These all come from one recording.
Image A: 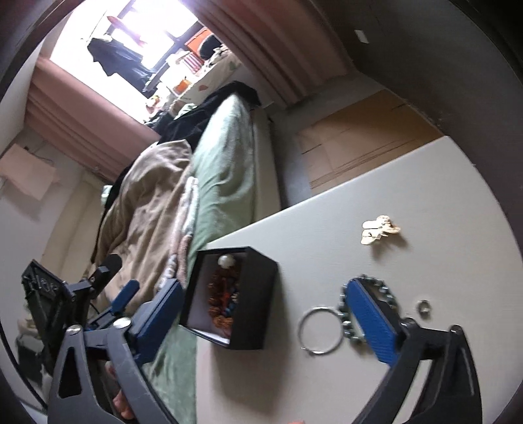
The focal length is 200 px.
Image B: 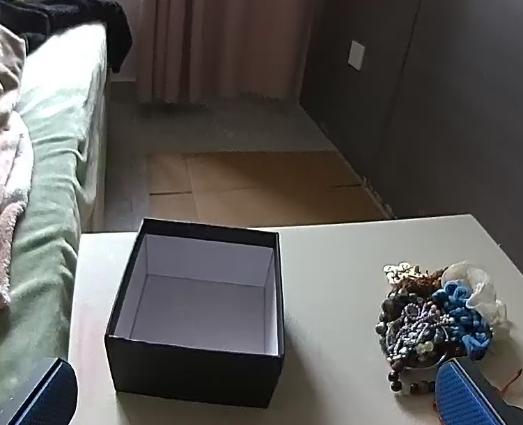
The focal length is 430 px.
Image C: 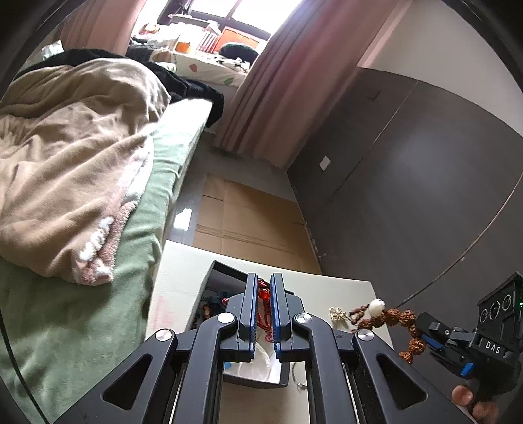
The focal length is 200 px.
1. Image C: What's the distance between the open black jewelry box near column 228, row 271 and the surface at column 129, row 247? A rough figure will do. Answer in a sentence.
A string stretched from the open black jewelry box near column 228, row 271 to the surface at column 129, row 247 would measure 0.15 m.
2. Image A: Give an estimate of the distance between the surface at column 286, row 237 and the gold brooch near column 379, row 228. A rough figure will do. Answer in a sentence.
As the crow flies, the surface at column 286, row 237 to the gold brooch near column 379, row 228 is 0.12 m.
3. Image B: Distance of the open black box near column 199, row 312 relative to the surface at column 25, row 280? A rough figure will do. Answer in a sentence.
Taking depth into account, the surface at column 25, row 280 and the open black box near column 199, row 312 are 0.15 m apart.
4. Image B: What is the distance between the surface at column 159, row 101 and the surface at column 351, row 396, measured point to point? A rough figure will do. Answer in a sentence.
The Euclidean distance from the surface at column 159, row 101 to the surface at column 351, row 396 measures 1.55 m.
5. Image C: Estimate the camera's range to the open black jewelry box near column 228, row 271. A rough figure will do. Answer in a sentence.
In camera coordinates, the open black jewelry box near column 228, row 271 has a depth of 0.21 m.
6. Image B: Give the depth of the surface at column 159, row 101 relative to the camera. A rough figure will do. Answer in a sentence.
The photo places the surface at column 159, row 101 at a depth of 1.63 m.
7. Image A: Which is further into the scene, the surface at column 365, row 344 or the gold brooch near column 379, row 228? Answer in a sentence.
Of the surface at column 365, row 344 and the gold brooch near column 379, row 228, the one farther from the camera is the gold brooch near column 379, row 228.
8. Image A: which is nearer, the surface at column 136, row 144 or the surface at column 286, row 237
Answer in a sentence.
Between the surface at column 136, row 144 and the surface at column 286, row 237, the lens is nearest to the surface at column 286, row 237.
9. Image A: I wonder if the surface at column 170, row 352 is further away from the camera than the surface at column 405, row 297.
Yes
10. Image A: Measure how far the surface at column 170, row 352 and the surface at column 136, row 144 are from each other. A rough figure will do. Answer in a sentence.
The distance of the surface at column 170, row 352 from the surface at column 136, row 144 is about 1.86 m.
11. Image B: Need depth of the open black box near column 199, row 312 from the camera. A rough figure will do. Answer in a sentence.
The distance from the camera to the open black box near column 199, row 312 is 0.32 m.
